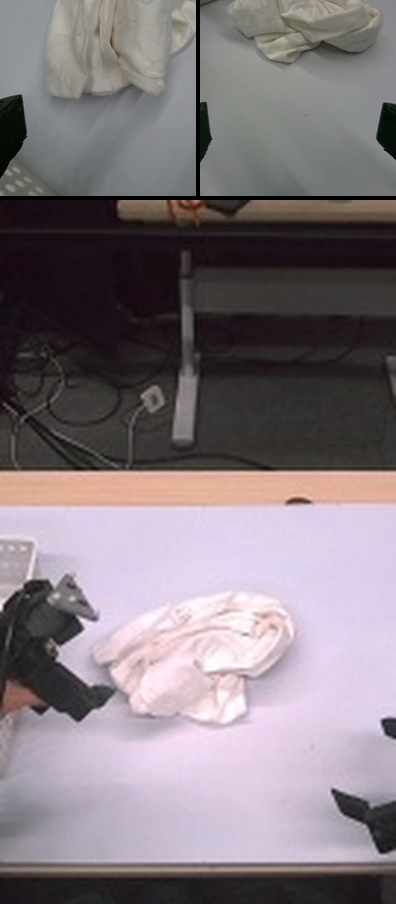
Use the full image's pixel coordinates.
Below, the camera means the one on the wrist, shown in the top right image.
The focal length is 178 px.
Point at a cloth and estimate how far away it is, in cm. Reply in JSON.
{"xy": [309, 24], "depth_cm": 21.9}
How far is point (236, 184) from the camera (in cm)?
14.5
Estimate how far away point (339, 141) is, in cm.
16.6
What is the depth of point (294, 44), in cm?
24.3
